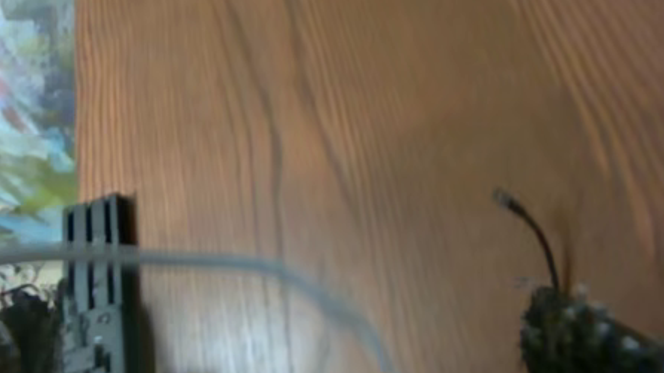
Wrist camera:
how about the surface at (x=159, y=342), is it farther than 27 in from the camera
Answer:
no
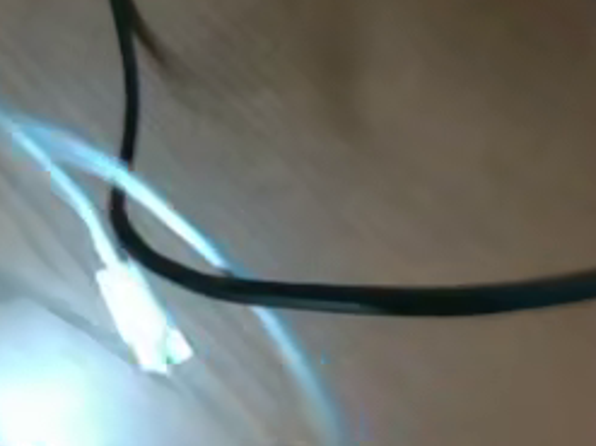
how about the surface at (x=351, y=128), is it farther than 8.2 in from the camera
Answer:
yes
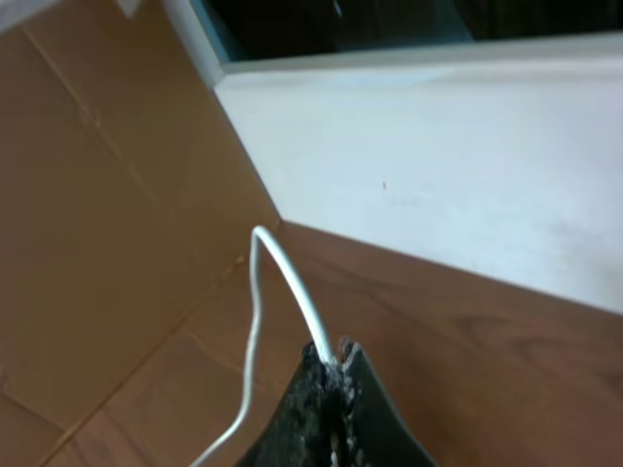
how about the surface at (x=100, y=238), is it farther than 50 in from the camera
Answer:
no
